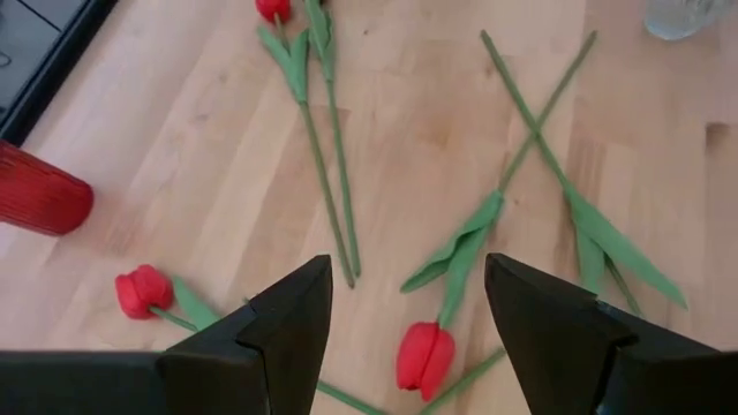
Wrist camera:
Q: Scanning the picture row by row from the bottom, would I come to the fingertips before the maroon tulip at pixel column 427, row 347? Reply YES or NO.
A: NO.
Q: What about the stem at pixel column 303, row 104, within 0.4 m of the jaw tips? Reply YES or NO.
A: YES
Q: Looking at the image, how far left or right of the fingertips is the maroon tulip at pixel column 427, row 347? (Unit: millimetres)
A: I'd say 24 mm to the right.
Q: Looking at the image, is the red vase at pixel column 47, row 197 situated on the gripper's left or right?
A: Hmm, left.
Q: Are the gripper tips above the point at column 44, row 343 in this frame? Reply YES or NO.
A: YES.
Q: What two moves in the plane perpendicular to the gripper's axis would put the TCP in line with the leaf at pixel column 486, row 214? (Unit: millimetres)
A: Aligning the claw with the leaf at pixel column 486, row 214 in the end effector's frame takes 73 mm to the right and 41 mm down.
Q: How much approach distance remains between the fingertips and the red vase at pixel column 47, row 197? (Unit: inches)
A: About 8.0 in, forward only.
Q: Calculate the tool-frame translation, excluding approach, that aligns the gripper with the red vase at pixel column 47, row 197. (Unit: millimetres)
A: Move the gripper 288 mm to the left and 41 mm down.
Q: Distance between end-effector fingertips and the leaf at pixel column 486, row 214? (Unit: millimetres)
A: I'd put it at 183 mm.
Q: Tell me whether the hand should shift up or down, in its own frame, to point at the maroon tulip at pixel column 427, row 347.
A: Go down.
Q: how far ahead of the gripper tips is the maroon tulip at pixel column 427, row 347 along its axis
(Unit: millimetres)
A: That'd be 92 mm.
